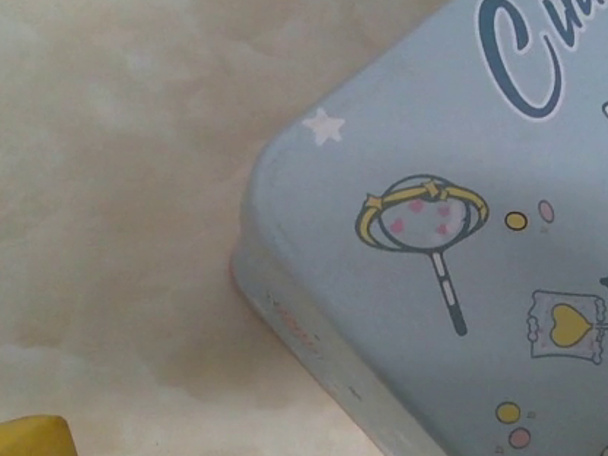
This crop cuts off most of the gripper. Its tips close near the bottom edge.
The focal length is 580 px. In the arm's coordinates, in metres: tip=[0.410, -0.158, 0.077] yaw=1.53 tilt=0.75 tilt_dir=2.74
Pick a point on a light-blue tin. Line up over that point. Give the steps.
Light-blue tin: at (557, 250)
Going straight down, the gripper lands at: (285, 423)
Offset right in the picture ≈ 0.031 m
Offset up in the picture ≈ 0.033 m
Picture right, in the arm's axes = (cos(yaw), sin(yaw)) = (cos(1.53), sin(1.53)) = (0.041, 0.999)
Picture up, in the arm's axes = (-sin(yaw), cos(yaw)) = (-0.999, 0.041)
Move = offset right · picture right + offset up · picture up = 0.031 · (0.041, 0.999) + 0.033 · (-0.999, 0.041) = (-0.032, 0.032) m
New position = tip + move = (0.410, -0.158) + (-0.032, 0.032) = (0.378, -0.126) m
Length of the move = √((-0.032)² + 0.032²) = 0.045 m
Lined up to begin with (within 0.02 m)? 0.045 ≥ 0.02, so no
